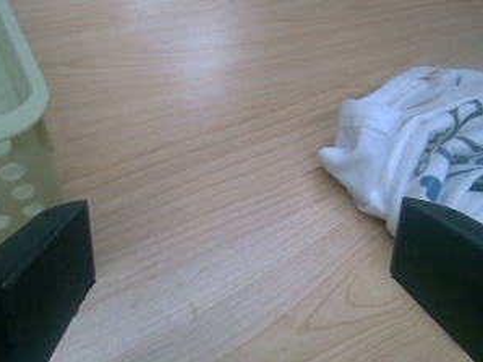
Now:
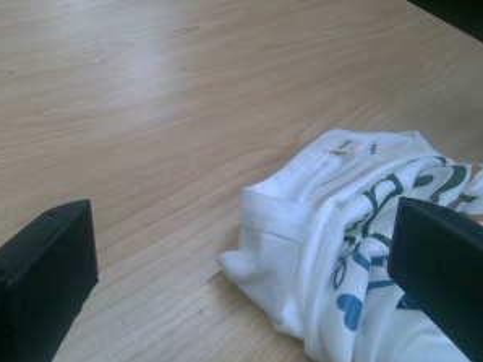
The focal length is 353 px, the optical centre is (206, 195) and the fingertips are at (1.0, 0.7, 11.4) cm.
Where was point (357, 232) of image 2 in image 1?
[437, 144]
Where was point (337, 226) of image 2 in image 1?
[422, 134]
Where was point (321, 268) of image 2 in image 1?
[406, 164]
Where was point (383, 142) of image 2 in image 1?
[468, 76]
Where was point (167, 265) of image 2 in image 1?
[274, 158]
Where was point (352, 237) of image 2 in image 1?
[433, 146]
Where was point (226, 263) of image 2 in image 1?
[324, 155]
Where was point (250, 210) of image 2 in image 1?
[349, 113]
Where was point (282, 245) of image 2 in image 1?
[376, 138]
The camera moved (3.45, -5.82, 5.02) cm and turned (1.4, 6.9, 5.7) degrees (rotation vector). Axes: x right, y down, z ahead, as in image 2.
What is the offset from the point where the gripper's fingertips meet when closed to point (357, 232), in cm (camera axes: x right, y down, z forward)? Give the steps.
Same point in image 1: (437, 144)
Lens distortion: small
Corrected for the turn = (437, 144) rotated by (-1.4, -6.9, -5.7) degrees = (375, 137)
Parallax in y = 137 − 232 = -95 px
Pixels from centre = 137 − 195 = -58 px
Depth = (focal length × move down − pixels from centre × move ahead) / parallax = (353 × (-5.82) − (-58) × 5.02) / (-95) = (-2054.46 − (-291.16)) / (-95) = -1763.3 / (-95) = 18.6 cm
Right of the camera = (x − centre x) × depth / focal length = (357 − 206) × 18.6 / 353 = 8.0 cm
Down from the camera = (y − centre y) × depth / focal length = (232 − 195) × 18.6 / 353 = 1.9 cm
Offset = (right, down, depth) − fingertips = (8.0, 1.9, 18.6) − (1.0, 0.7, 11.4) = (7.0, 1.2, 7.2) cm
If I closed now, would that point be between the fingertips? no
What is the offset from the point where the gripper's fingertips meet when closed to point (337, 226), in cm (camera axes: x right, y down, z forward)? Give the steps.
Same point in image 1: (422, 134)
Lens distortion: small
Corrected for the turn = (422, 134) rotated by (-1.4, -6.9, -5.7) degrees = (361, 129)
Parallax in y = 129 − 226 = -97 px
Pixels from centre = 129 − 195 = -66 px
Depth = (focal length × move down − pixels from centre × move ahead) / parallax = (353 × (-5.82) − (-66) × 5.02) / (-97) = (-2054.46 − (-331.32)) / (-97) = -1723.14 / (-97) = 17.8 cm
Right of the camera = (x − centre x) × depth / focal length = (337 − 206) × 17.8 / 353 = 6.6 cm
Down from the camera = (y − centre y) × depth / focal length = (226 − 195) × 17.8 / 353 = 1.6 cm
Offset = (right, down, depth) − fingertips = (6.6, 1.6, 17.8) − (1.0, 0.7, 11.4) = (5.6, 0.9, 6.4) cm
If I closed now, would that point be between the fingertips? no
